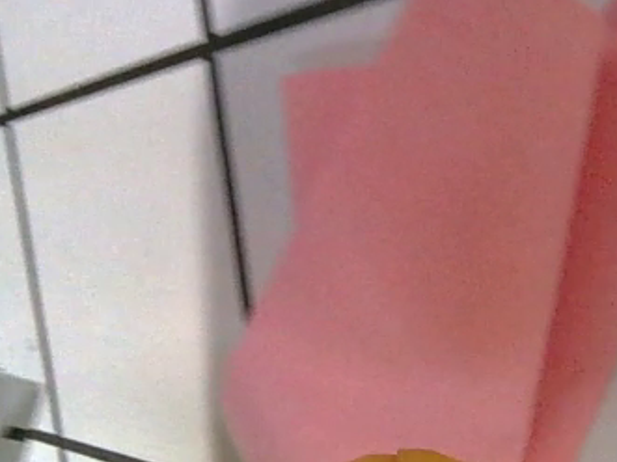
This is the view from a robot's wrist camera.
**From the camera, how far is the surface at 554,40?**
4.0 inches or so.

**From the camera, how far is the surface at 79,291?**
8.3 inches or so.

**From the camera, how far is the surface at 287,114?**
5.6 inches or so.

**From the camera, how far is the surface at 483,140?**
4.3 inches or so.

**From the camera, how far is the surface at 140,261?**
7.4 inches or so.

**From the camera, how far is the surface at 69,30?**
7.7 inches or so.

